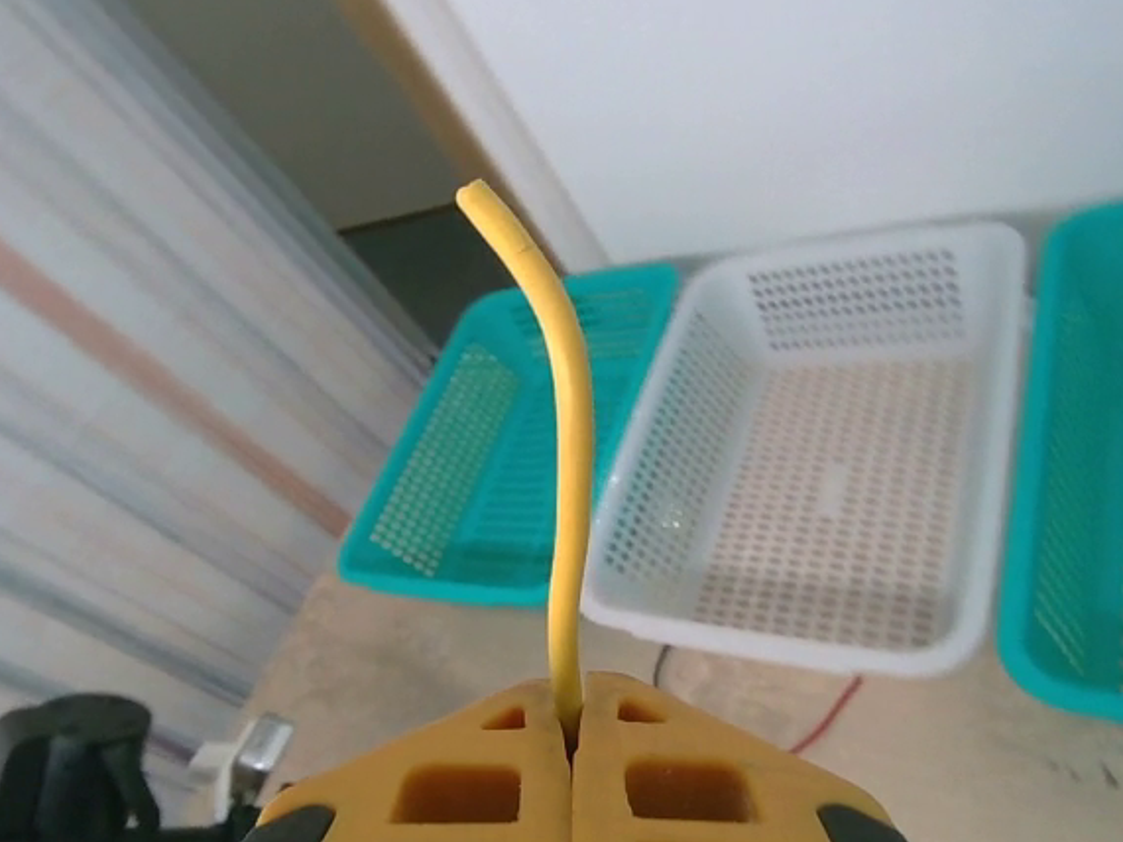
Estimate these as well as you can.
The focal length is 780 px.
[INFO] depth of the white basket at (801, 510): 60.8 centimetres
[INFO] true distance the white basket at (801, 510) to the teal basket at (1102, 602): 20.5 centimetres
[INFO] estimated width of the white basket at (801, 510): 27.4 centimetres
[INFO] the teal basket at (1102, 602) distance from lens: 46.5 centimetres
